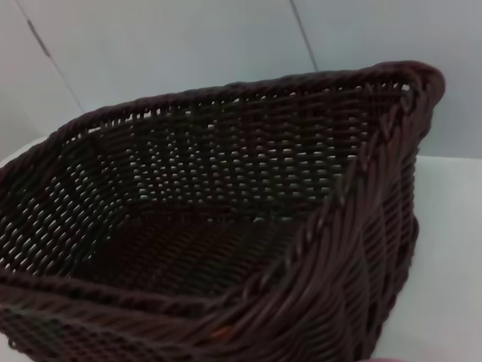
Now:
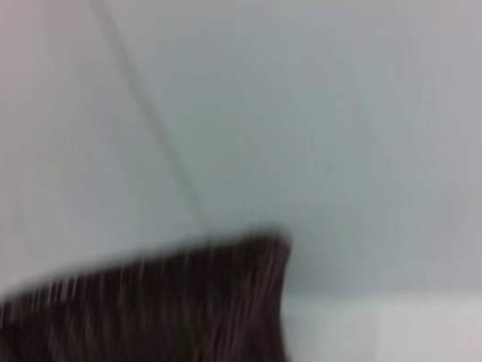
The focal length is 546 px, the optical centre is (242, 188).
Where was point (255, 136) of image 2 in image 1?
out of view
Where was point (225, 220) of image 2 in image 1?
[338, 40]
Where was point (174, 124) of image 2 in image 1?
out of view
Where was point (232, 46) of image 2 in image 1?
out of view
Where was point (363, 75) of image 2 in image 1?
out of view
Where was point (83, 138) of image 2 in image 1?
out of view
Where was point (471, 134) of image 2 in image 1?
out of view
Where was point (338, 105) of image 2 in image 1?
out of view
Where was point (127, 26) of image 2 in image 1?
out of view
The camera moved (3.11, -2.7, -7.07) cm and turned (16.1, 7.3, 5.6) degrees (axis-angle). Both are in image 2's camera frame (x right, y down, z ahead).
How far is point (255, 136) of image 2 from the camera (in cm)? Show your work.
In image 1: out of view, so can't triangulate
Estimated depth ≈ 47.3 cm
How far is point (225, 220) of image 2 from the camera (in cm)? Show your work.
In image 1: (338, 40)
Lens distortion: small
Without the rotation = (338, 40) rotated by (-16.1, -7.3, -5.6) degrees = (258, 193)
Parallax in x = 258 − 225 = 33 px
Pixels from centre = 258 − 242 = 16 px
Depth = (focal length × move right − pixels from centre × move ahead) / parallax = (546 × 3.11 − 16 × (-7.07)) / 33 = (1698.06 − (-113.12)) / 33 = 1811.18 / 33 = 54.9 cm
